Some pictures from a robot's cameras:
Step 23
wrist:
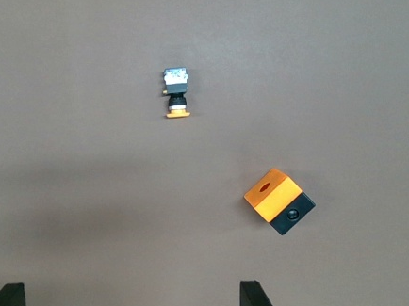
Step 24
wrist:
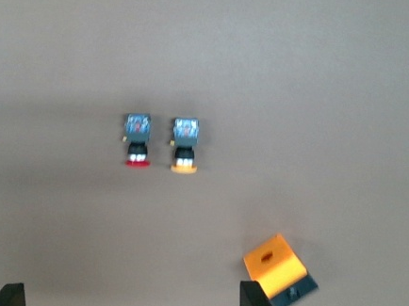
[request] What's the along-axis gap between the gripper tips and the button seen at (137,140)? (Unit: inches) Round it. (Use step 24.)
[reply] 14 in
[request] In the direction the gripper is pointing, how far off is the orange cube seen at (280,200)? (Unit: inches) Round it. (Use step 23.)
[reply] 15 in
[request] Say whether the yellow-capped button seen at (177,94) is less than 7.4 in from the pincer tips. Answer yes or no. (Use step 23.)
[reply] no
